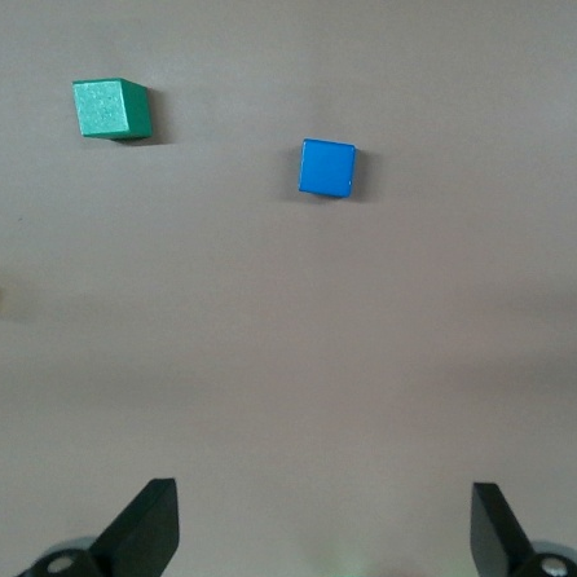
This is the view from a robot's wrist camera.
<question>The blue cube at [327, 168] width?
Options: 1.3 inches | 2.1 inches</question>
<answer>2.1 inches</answer>
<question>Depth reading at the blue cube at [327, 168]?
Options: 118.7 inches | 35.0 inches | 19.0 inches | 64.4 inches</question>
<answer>19.0 inches</answer>
